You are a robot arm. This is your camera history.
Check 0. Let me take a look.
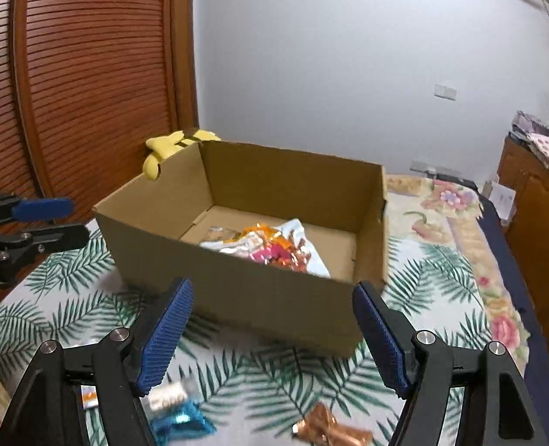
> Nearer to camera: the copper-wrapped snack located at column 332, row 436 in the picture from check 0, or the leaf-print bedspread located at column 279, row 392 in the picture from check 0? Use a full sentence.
Out of the copper-wrapped snack located at column 332, row 436 in the picture from check 0 and the leaf-print bedspread located at column 279, row 392 in the picture from check 0, closest to the camera is the copper-wrapped snack.
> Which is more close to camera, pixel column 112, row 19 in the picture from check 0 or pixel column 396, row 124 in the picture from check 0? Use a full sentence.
Between pixel column 396, row 124 in the picture from check 0 and pixel column 112, row 19 in the picture from check 0, the nearer to the camera turns out to be pixel column 112, row 19 in the picture from check 0.
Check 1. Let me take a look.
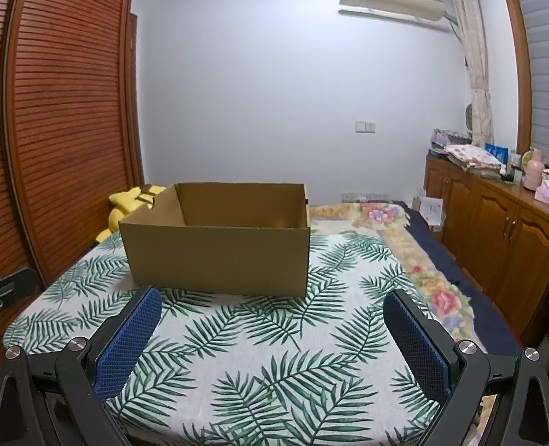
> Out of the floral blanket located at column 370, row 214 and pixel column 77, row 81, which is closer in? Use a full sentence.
For the floral blanket located at column 370, row 214 versus pixel column 77, row 81, closer to the camera is pixel column 77, row 81.
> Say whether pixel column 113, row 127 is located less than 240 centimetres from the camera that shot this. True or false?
True
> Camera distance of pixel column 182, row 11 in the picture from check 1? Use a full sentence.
The camera depth at pixel column 182, row 11 in the picture from check 1 is 168.0 centimetres.
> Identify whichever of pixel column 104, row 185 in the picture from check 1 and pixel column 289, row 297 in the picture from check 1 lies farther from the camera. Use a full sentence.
Seen from the camera, of pixel column 104, row 185 in the picture from check 1 and pixel column 289, row 297 in the picture from check 1 the further one is pixel column 104, row 185 in the picture from check 1.
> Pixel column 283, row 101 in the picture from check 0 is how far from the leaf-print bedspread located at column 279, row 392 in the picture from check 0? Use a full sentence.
Measured point to point, the leaf-print bedspread located at column 279, row 392 in the picture from check 0 and pixel column 283, row 101 in the picture from check 0 are 201.6 centimetres apart.
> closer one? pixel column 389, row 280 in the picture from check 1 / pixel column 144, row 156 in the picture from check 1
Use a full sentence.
Weighing pixel column 389, row 280 in the picture from check 1 against pixel column 144, row 156 in the picture from check 1 for camera distance, the nearer is pixel column 389, row 280 in the picture from check 1.
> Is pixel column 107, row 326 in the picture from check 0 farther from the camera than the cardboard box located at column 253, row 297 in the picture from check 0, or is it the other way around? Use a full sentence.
Between pixel column 107, row 326 in the picture from check 0 and the cardboard box located at column 253, row 297 in the picture from check 0, the more distant from the lens is pixel column 107, row 326 in the picture from check 0.
